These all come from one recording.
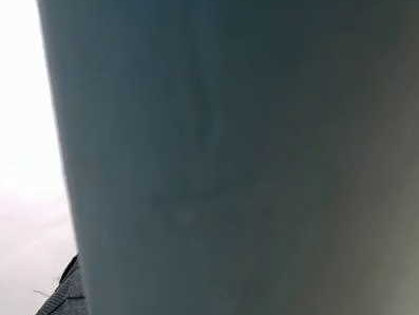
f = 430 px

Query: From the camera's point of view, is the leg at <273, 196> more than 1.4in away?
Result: Yep
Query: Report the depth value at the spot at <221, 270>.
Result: 2.4in
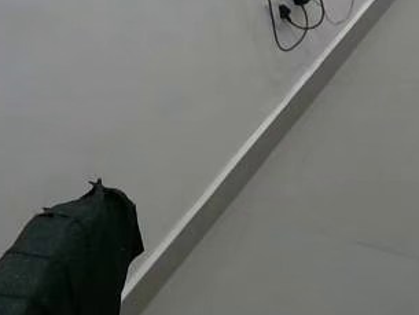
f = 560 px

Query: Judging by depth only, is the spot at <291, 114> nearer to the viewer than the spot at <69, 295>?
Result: Nope
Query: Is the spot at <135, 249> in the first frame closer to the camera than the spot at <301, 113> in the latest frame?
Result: Yep
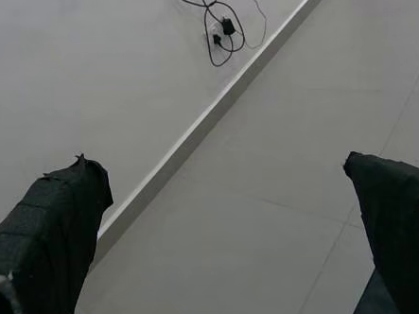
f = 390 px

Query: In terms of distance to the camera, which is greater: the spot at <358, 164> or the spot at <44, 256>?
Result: The spot at <358, 164>
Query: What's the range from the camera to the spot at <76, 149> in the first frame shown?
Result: 2.5in
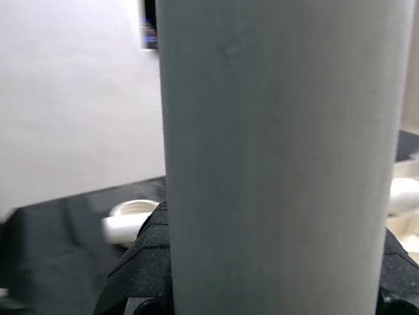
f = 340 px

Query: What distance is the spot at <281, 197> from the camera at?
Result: 2.2in
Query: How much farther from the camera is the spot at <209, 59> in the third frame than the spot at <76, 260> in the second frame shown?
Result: 54.3in
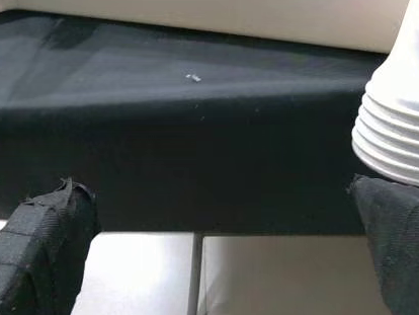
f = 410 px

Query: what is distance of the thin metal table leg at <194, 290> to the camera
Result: 31.8in
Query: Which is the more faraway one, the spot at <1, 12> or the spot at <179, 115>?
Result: The spot at <1, 12>
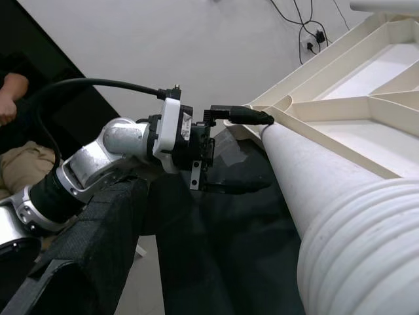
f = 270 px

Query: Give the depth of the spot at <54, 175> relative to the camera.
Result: 12.5in
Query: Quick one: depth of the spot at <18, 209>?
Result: 12.3in
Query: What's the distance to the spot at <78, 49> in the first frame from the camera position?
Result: 2.2in
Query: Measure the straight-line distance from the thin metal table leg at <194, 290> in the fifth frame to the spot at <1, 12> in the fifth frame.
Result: 24.9in
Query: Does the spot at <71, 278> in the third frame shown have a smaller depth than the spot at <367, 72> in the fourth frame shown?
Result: Nope
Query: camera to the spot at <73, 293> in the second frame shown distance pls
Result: 3.1in
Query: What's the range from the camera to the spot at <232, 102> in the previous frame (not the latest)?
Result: 8.4in
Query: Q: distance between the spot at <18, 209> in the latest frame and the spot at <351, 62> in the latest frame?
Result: 20.4in
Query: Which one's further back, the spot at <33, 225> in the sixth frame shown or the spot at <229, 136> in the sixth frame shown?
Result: The spot at <229, 136> in the sixth frame shown
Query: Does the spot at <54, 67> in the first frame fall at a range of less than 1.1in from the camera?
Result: Nope
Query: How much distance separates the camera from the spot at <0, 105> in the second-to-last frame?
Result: 8.9in
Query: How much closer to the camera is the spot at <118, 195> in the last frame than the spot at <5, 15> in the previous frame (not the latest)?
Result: 9.0in
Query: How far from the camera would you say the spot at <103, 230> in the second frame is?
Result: 3.6in
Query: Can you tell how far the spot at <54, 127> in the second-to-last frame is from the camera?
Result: 8.9in
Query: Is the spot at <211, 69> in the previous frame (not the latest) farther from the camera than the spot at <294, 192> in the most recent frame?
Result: Yep
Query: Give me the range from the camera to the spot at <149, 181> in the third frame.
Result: 52.1in
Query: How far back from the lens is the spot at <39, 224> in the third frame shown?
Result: 2.7in
